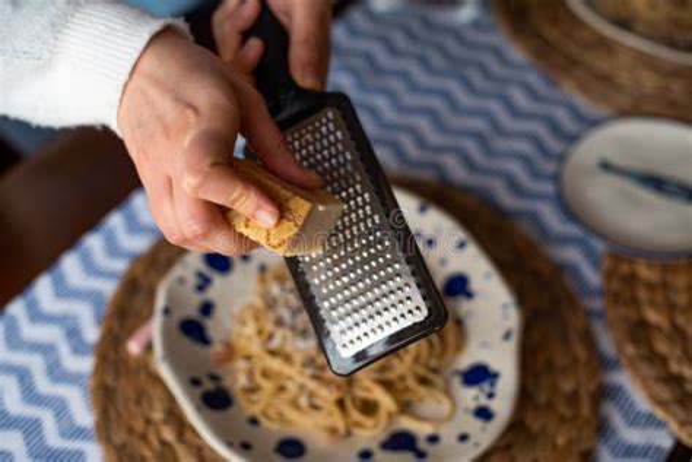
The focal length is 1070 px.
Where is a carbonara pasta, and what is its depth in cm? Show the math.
Position in the image: (313, 388)
Endpoints: (225, 347), (453, 402)
Span in pixels = √((453 − 225)² + (402 − 347)²) = 235 px
Physical span ≈ 15.1 cm
Distance = focal length × physical span / span in pixels = 1070 × 15.1 / 235 = 68.8 cm
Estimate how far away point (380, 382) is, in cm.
69.0
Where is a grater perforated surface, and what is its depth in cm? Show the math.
Position in the image: (355, 244)
Endpoints: (323, 110), (378, 338)
Span in pixels = √((378 − 323)² + (338 − 110)²) = 235 px
Physical span ≈ 13.5 cm
Distance = focal length × physical span / span in pixels = 1070 × 13.5 / 235 = 61.5 cm
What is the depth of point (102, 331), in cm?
71.7
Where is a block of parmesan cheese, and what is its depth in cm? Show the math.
Position in the image: (292, 215)
Endpoints: (234, 170), (327, 234)
Span in pixels = √((327 − 234)² + (234 − 170)²) = 113 px
Physical span ≈ 5.9 cm
Distance = focal length × physical span / span in pixels = 1070 × 5.9 / 113 = 55.9 cm
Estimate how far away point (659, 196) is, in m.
0.78
